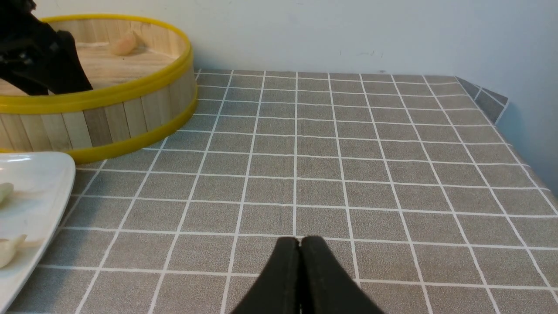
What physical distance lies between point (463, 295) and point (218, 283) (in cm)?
16.6

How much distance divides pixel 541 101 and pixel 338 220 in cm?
47.6

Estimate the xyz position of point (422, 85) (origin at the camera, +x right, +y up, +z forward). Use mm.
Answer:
(182, 107, 536)

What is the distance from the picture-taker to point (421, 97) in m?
0.505

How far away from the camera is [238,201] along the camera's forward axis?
346 mm

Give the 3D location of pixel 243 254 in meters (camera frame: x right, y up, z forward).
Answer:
(-0.033, -0.068, 0.296)

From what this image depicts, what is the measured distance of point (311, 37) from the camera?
0.558 metres

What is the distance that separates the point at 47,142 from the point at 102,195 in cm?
7.3

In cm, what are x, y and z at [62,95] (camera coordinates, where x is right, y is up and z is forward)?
(-19.6, 6.0, 34.5)

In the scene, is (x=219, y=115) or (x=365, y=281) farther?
(x=219, y=115)

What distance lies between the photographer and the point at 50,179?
13.49 inches

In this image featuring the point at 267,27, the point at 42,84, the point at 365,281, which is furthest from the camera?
the point at 267,27

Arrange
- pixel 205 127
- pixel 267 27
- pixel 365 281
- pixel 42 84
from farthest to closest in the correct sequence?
pixel 267 27 → pixel 205 127 → pixel 42 84 → pixel 365 281

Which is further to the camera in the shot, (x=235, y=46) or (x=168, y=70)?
(x=235, y=46)

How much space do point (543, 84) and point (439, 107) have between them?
0.775ft

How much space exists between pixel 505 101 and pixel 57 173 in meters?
0.609

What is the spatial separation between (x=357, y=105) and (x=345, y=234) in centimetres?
22.3

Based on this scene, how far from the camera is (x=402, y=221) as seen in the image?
1.060ft

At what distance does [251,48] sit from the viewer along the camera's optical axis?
0.568 m

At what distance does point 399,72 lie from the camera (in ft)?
1.916

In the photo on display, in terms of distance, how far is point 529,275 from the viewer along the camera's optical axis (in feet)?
0.923

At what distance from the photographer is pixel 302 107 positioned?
0.487 metres

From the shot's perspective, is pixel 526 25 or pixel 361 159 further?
pixel 526 25
